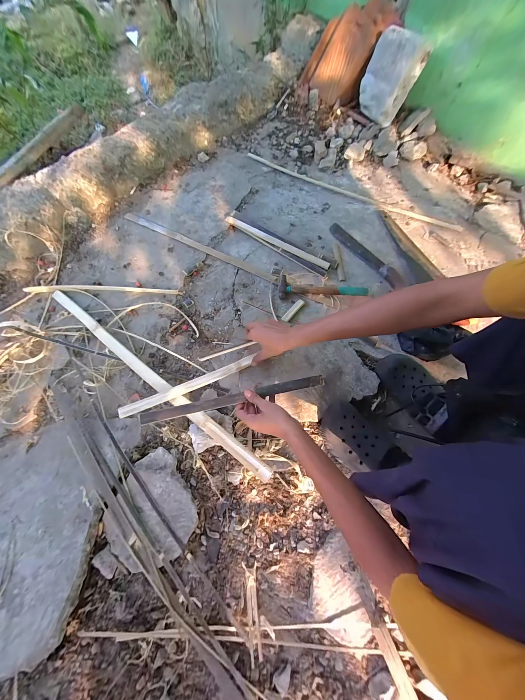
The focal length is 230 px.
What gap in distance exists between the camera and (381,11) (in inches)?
35.87

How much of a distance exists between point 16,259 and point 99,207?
34.2cm

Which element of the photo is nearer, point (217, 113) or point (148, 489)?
point (148, 489)

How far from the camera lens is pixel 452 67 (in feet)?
2.827

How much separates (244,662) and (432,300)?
78.2 cm

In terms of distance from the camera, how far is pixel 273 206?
0.945 metres

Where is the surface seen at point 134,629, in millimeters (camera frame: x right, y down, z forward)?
(-254, 556, 461)

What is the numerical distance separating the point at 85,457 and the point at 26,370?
33.3cm

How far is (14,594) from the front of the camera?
46.2cm

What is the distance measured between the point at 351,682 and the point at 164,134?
1768 mm

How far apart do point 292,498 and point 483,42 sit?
1.592 m

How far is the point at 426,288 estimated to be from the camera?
361 mm

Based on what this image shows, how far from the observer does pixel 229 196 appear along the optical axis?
3.121 ft

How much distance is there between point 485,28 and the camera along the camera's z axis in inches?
30.23

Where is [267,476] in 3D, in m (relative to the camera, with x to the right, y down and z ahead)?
(0.010, 0.280, 0.512)

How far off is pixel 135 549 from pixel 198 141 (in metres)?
1.454

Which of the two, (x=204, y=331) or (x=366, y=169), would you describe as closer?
(x=204, y=331)

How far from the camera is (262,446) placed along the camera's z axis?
0.597 meters

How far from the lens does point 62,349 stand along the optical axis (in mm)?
701

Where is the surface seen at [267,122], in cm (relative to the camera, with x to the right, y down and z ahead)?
(2.2, -109.3, 111.4)

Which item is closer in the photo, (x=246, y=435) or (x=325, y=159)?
(x=246, y=435)
